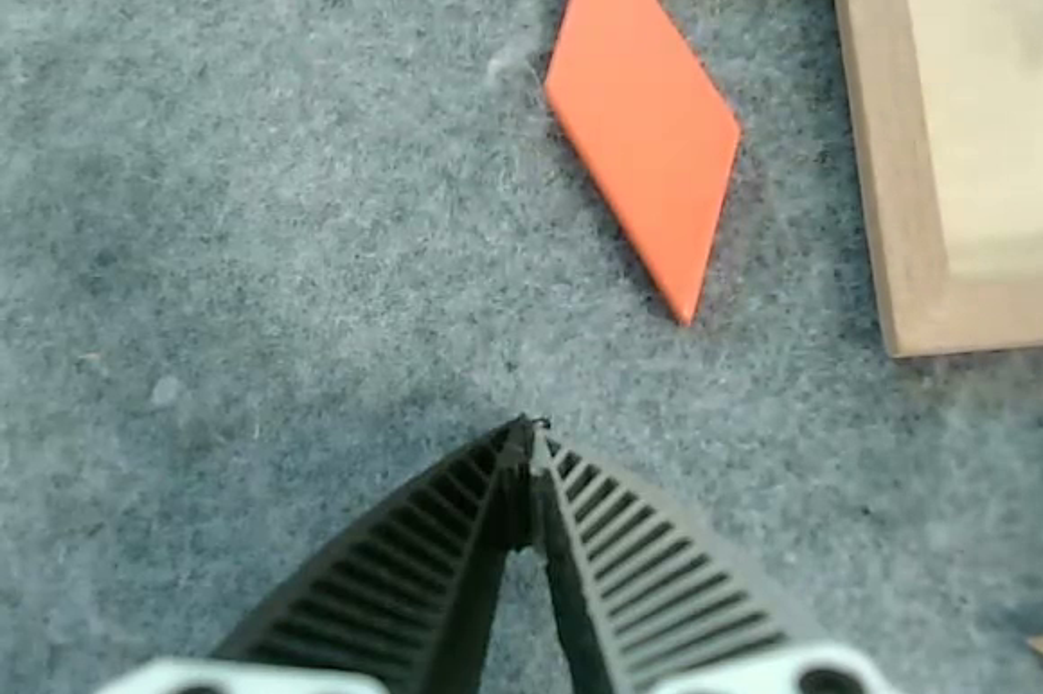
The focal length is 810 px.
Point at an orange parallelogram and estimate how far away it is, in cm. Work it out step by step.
Position in the image: (637, 105)
Opposite edges: (580, 158), (710, 80)
Size in pixels = √((710 - 580)² + (158 - 80)²) = 152 px
True size ≈ 2.5 cm
Depth = focal length × true size / size in pixels = 810 × 2.5 / 152 = 13.3 cm
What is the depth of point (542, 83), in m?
0.150
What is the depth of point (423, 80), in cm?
15.4
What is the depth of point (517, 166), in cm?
14.8
